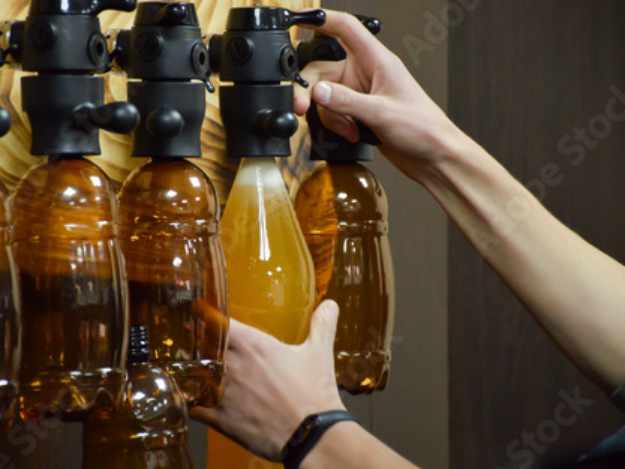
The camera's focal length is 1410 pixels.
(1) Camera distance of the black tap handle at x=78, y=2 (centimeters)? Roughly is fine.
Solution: roughly 113 cm
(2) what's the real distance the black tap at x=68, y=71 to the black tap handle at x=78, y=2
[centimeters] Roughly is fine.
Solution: roughly 6 cm
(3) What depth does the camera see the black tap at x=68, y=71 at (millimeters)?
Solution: roughly 1143 mm
